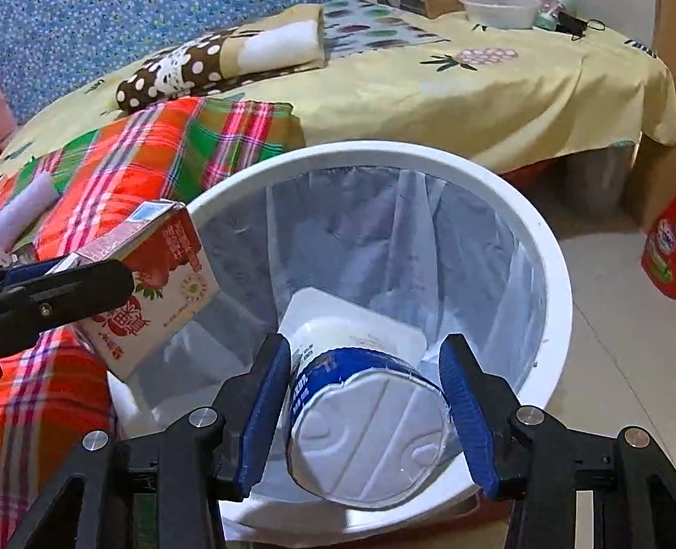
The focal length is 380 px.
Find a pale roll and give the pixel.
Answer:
(0, 218)

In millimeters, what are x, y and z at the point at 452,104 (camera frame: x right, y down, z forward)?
(173, -259, 517)

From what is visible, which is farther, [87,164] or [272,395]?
[87,164]

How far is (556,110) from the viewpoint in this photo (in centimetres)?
52.3

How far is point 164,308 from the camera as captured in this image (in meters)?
0.151

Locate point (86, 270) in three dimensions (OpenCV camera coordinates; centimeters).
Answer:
(-9.1, 0.0, 11.4)

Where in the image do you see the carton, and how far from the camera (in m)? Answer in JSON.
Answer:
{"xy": [156, 285], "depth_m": 0.146}

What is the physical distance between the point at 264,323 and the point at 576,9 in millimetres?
1067

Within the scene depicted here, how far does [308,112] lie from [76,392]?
478 mm

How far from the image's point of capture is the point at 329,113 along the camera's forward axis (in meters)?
0.519

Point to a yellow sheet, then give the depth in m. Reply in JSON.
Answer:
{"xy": [491, 102], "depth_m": 0.521}

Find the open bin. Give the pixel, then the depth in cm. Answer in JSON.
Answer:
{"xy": [553, 285], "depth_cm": 14.8}

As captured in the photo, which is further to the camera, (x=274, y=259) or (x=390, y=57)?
(x=390, y=57)

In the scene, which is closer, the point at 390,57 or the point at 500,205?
the point at 500,205

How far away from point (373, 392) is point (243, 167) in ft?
1.365

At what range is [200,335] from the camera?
0.810 ft

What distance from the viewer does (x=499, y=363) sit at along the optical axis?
20.1cm

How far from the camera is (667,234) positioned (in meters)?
0.585

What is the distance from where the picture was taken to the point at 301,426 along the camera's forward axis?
3.66 inches

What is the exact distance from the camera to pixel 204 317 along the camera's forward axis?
0.837 ft

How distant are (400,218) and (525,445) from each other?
0.724ft
